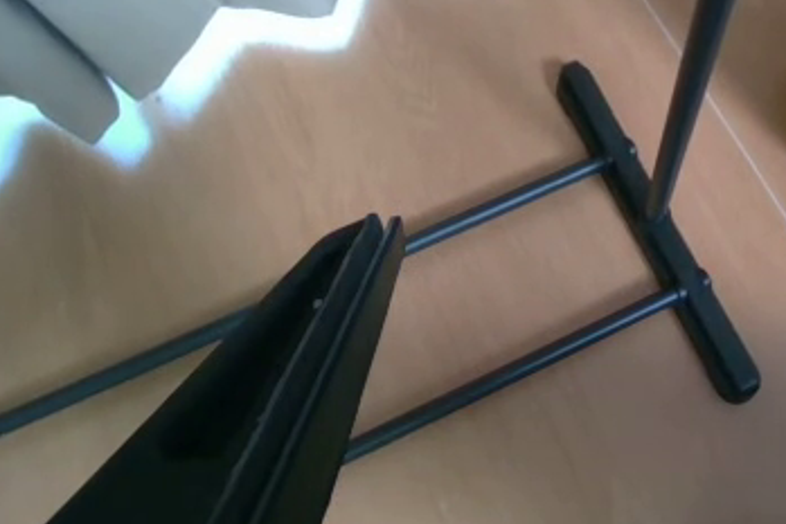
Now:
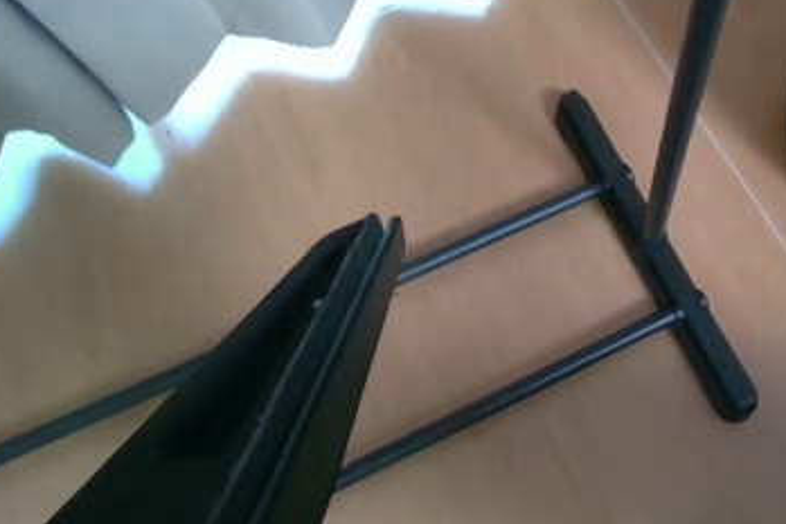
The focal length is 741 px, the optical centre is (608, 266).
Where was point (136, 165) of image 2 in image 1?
[122, 140]
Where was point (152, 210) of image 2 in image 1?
[140, 184]
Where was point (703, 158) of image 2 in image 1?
[708, 132]
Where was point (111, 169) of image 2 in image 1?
[95, 145]
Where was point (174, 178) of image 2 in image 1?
[163, 153]
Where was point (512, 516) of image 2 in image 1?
[510, 496]
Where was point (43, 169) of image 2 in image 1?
[28, 136]
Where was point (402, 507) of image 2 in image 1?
[398, 486]
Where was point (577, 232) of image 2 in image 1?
[579, 208]
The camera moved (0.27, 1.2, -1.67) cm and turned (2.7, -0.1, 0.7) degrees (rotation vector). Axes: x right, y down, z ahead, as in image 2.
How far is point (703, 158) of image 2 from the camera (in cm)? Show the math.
In image 1: (708, 132)
Lens distortion: small
Without the rotation = (708, 132) rotated by (-2.7, 0.1, -0.7) degrees = (707, 167)
Shift in y = 167 − 158 = 9 px, too small to triangulate
Depth by eye ≈ 85.0 cm
